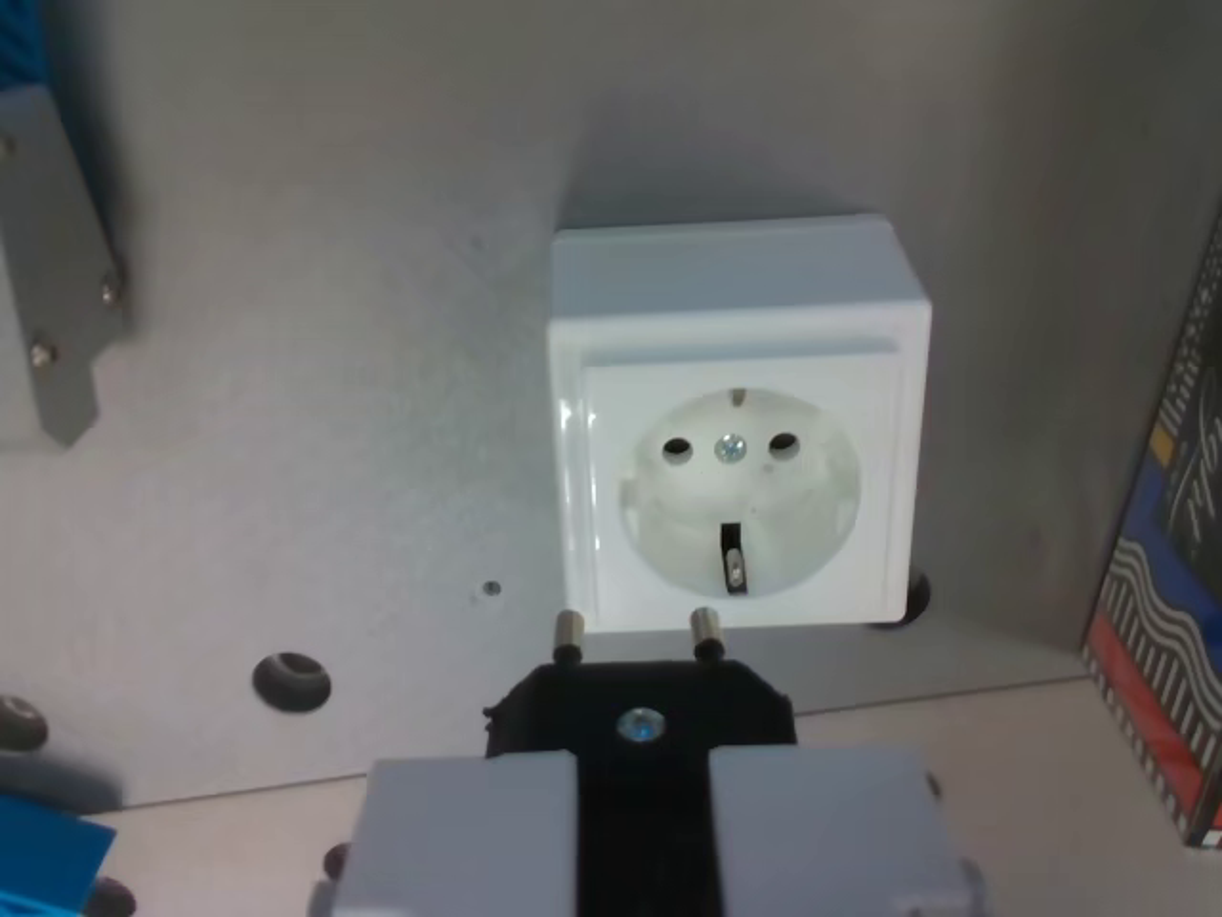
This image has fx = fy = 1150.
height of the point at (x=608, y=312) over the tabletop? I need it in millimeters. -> Its height is 45mm.
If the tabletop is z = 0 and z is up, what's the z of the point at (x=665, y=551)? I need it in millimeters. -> Its height is 46mm.
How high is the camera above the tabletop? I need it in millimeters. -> The camera is at 218mm.
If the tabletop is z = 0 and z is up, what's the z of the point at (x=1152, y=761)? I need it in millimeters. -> Its height is 43mm.
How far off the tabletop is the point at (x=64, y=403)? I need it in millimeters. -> Its height is 32mm.
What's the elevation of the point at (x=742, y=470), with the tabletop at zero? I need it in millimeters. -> It's 34mm up.
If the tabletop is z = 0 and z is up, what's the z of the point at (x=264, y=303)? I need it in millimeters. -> It's 0mm up.
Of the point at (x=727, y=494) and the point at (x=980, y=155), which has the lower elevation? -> It's the point at (x=980, y=155).
